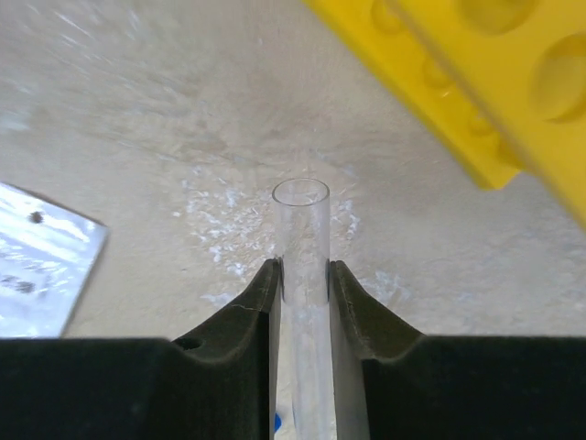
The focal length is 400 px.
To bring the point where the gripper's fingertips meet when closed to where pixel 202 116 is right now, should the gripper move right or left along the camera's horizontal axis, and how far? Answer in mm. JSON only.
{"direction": "left", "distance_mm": 45}

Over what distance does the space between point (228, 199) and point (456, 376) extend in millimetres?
172

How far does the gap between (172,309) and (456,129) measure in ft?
0.56

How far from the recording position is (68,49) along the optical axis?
0.540ft

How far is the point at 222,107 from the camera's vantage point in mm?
179

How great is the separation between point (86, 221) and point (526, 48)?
0.618ft

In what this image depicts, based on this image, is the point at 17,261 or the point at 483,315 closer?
the point at 17,261

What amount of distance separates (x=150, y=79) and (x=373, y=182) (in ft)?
0.37

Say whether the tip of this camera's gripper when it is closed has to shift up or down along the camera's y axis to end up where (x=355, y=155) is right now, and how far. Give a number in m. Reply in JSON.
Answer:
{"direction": "up", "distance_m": 0.049}

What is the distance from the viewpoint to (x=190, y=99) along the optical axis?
17.7 cm

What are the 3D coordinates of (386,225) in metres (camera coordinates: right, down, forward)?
(0.050, 0.003, 0.210)

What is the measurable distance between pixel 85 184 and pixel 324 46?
125 millimetres

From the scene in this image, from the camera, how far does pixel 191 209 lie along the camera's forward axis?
0.643 feet

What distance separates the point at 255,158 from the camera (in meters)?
0.19

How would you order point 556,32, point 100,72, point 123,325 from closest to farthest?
point 556,32 < point 100,72 < point 123,325

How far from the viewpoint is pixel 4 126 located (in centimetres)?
17.3

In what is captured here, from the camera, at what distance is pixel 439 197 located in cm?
20.7

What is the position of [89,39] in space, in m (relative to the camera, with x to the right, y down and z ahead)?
(-0.082, -0.073, 0.164)

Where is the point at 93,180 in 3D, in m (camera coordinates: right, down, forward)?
(-0.091, -0.018, 0.186)

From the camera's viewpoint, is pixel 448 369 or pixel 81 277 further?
pixel 81 277

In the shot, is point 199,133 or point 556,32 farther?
point 199,133

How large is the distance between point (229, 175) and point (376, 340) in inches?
5.24

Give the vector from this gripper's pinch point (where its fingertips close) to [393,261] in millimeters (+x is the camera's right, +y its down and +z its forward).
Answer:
(51, 6, 70)

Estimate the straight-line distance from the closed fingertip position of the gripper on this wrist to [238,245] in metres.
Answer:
0.07

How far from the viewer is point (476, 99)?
3.95 inches

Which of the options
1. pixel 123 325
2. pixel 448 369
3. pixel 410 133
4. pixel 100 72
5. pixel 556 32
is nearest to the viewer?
pixel 448 369

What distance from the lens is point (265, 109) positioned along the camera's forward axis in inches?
7.14
